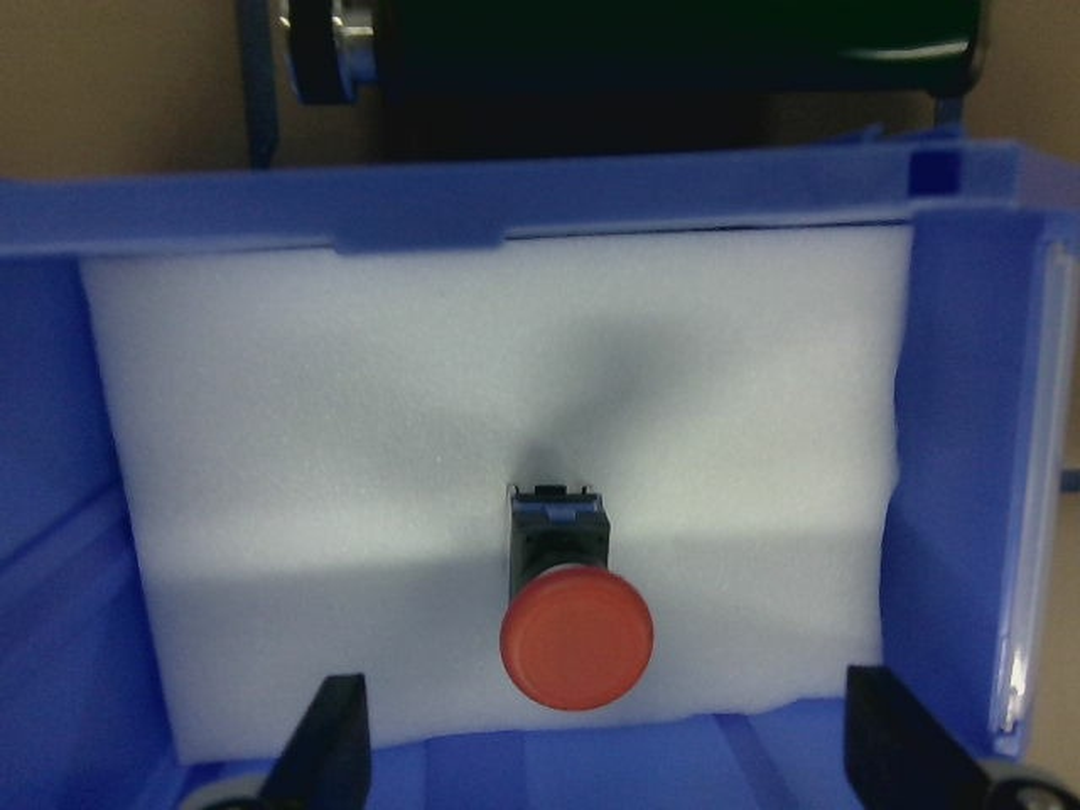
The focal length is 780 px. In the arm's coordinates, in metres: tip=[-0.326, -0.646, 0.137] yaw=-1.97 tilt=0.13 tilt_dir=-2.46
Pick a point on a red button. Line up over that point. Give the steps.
Red button: at (576, 642)
Going straight down, the gripper lands at: (578, 622)
Offset right in the image ~ 0.000 m
Offset up in the image ~ -0.005 m
Image right, in the arm's axes = (cos(yaw), sin(yaw)) = (cos(-1.97), sin(-1.97)) = (-0.389, -0.921)
Image up, in the arm's axes = (-sin(yaw), cos(yaw)) = (0.921, -0.389)
Move = offset right * image right + offset up * image up = 0.000 * (-0.389, -0.921) + (-0.005) * (0.921, -0.389) = (-0.005, 0.002) m
Goal = tip + move = (-0.326, -0.646) + (-0.005, 0.002) = (-0.331, -0.644) m
Distance to move = sqrt((-0.005)**2 + 0.002**2) = 0.005 m
Already lined up (within 0.02 m)? 0.005 < 0.02, so yes
